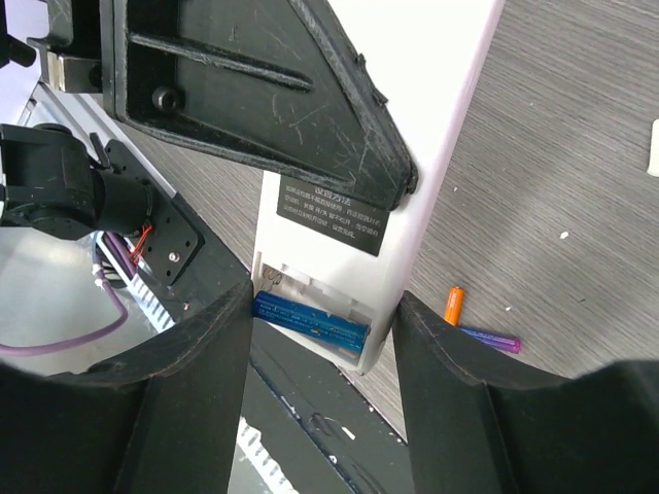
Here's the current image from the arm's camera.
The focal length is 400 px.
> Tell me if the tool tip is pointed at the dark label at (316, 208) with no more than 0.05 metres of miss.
yes
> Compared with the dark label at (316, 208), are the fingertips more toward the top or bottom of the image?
The fingertips are nearer the bottom of the image than the dark label at (316, 208).
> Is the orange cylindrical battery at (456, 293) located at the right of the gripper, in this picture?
yes
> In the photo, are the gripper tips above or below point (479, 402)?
In the photo, the gripper tips are above point (479, 402).
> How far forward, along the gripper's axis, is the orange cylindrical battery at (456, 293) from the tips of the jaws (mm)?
Around 78 millimetres to go.
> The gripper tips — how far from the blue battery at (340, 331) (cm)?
Looks like 2 centimetres.
